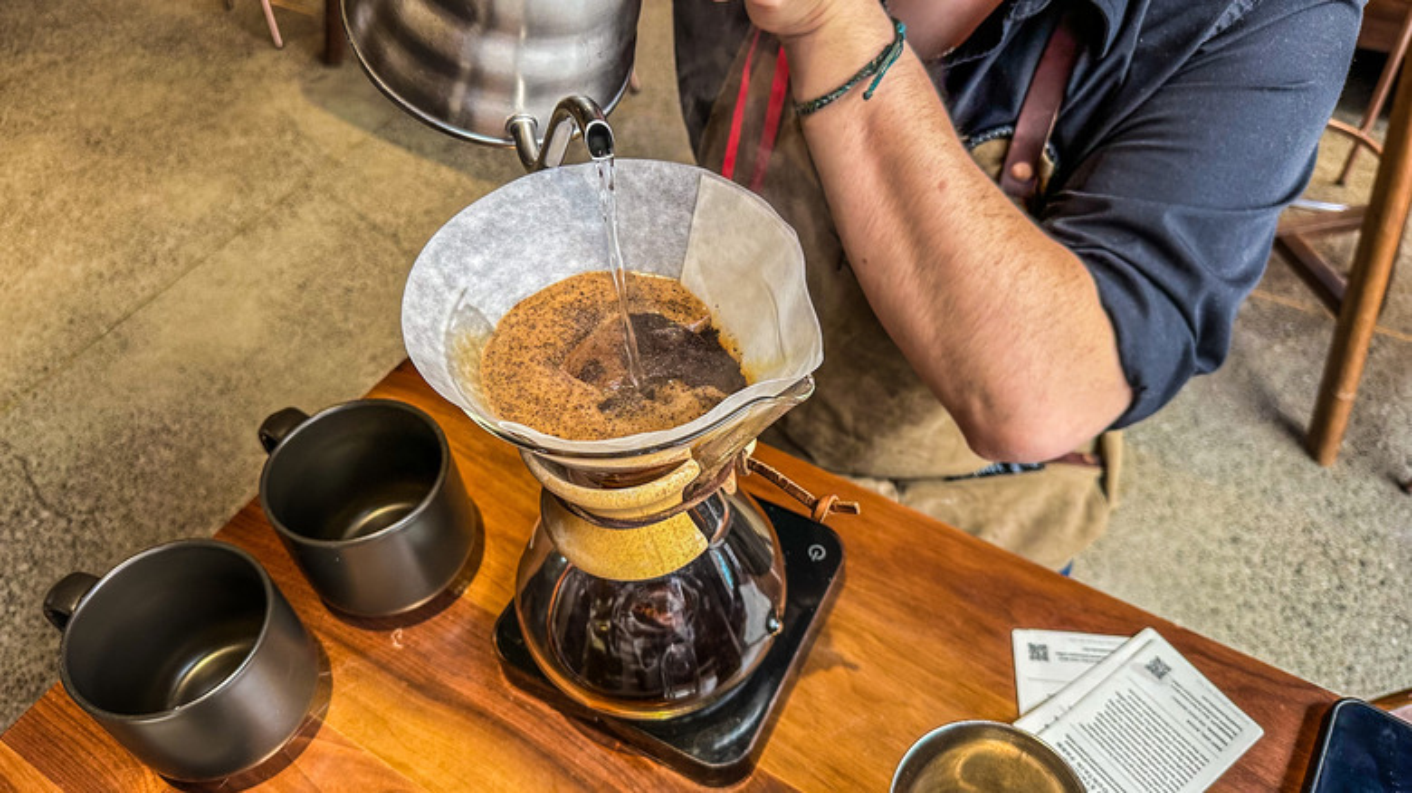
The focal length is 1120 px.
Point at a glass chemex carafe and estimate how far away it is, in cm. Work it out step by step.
Location: (658, 496)
Opposite edges: (592, 165), (674, 714)
Apparent size = √((674 − 592)² + (714 − 165)²) = 555 px
True size ≈ 21.3 cm
Depth = focal length × true size ÷ apparent size = 1120 × 21.3 ÷ 555 = 43.0 cm
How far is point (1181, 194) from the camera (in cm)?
54.0
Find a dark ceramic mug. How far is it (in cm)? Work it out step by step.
Location: (185, 659)
Opposite edges: (51, 591), (301, 717)
Apparent size = √((301 − 51)² + (717 − 591)²) = 280 px
True size ≈ 11.3 cm
Depth = focal length × true size ÷ apparent size = 1120 × 11.3 ÷ 280 = 45.2 cm
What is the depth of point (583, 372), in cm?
41.7
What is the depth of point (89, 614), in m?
0.44
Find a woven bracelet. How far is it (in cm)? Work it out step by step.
Location: (862, 75)
Opposite edges: (801, 116), (906, 40)
Apparent size = √((906 − 801)² + (116 − 40)²) = 130 px
True size ≈ 6.4 cm
Depth = focal length × true size ÷ apparent size = 1120 × 6.4 ÷ 130 = 55.1 cm
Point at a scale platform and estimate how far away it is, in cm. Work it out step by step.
Location: (750, 705)
Opposite edges: (609, 730), (840, 578)
Apparent size = √((840 − 609)² + (730 − 578)²) = 277 px
True size ≈ 11.7 cm
Depth = focal length × true size ÷ apparent size = 1120 × 11.7 ÷ 277 = 47.3 cm
